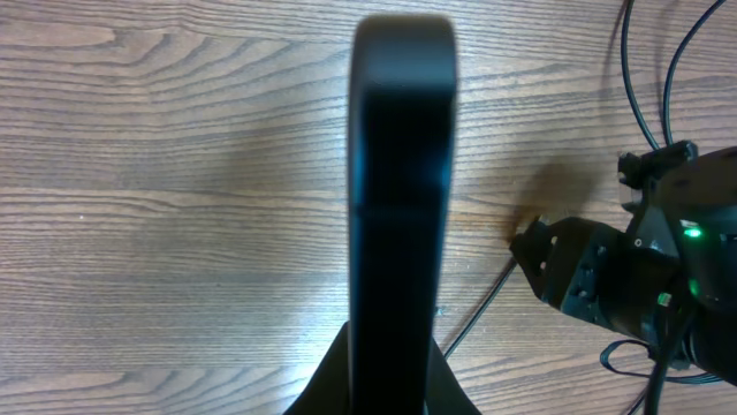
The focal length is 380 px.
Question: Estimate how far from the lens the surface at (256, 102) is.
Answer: The depth is 0.302m.

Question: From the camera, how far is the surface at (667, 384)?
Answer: It's about 0.409m away.

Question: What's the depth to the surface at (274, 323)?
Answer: Maybe 0.337m.

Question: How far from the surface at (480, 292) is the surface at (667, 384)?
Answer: Estimated: 0.255m.

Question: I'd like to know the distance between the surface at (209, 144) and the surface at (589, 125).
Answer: It's about 0.336m.

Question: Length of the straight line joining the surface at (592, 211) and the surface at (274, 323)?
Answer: ~0.318m

